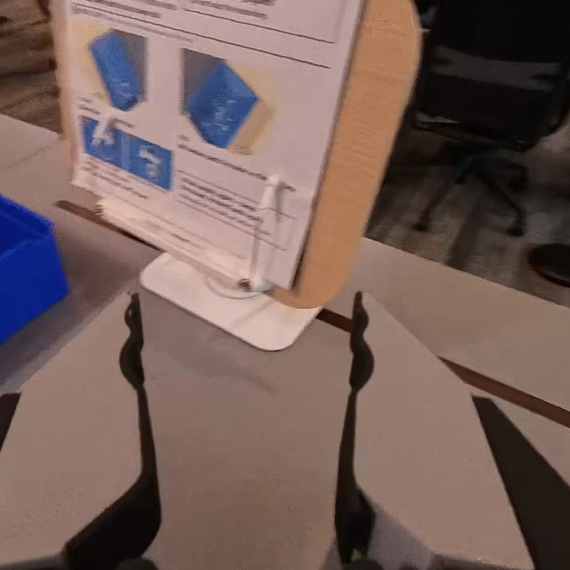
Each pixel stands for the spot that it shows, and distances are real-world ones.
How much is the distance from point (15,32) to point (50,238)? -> 426.9 cm
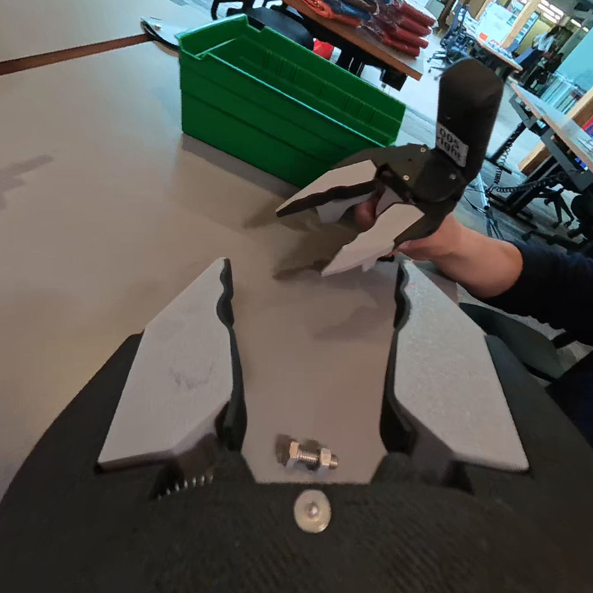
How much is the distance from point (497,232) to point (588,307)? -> 233.0 cm
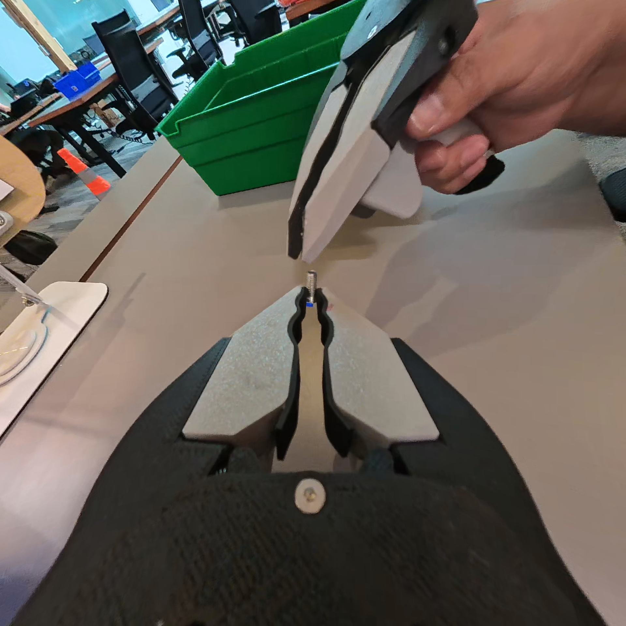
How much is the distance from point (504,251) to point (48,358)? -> 47.8 cm
